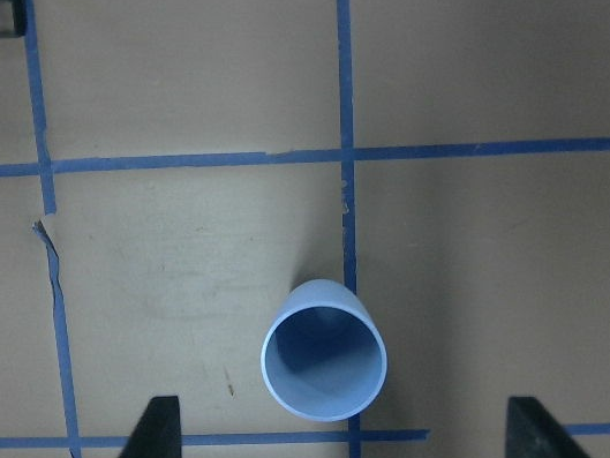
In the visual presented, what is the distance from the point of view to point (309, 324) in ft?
1.46

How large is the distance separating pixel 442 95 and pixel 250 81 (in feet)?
0.49

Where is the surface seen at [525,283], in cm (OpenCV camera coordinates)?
(17.9, 4.4, 43.7)

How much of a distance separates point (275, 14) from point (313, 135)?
0.10 m

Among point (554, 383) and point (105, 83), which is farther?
point (554, 383)

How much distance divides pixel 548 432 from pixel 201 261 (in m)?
0.34

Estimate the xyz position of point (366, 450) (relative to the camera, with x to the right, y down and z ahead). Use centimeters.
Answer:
(5.2, 19.0, 46.5)

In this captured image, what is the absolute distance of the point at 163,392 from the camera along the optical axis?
1.500ft

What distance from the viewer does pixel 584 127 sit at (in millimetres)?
416

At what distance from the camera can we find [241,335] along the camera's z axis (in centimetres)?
44.8

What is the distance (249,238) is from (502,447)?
0.916 feet

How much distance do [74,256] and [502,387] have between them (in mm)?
371

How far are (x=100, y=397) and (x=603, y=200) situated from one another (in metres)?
0.44

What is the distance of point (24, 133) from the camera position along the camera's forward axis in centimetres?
42.1

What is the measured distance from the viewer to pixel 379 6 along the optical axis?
40.2cm

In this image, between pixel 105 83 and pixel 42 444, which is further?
pixel 42 444

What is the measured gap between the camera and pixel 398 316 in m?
0.44

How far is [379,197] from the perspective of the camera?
1.401 feet

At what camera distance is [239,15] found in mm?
405

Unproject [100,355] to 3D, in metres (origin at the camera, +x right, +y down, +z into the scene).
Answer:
(-0.172, 0.107, 0.452)

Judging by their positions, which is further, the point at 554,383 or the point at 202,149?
the point at 554,383
